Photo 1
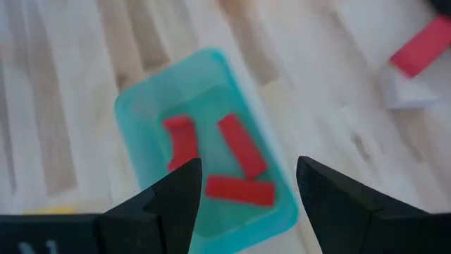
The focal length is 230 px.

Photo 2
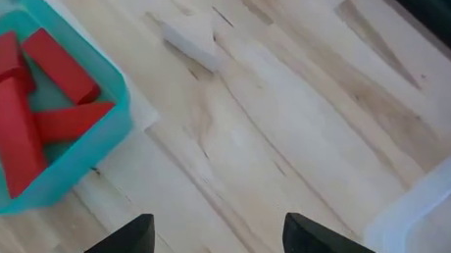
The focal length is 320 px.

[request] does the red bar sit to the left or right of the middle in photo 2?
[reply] Left
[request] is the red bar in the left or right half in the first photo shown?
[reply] Right
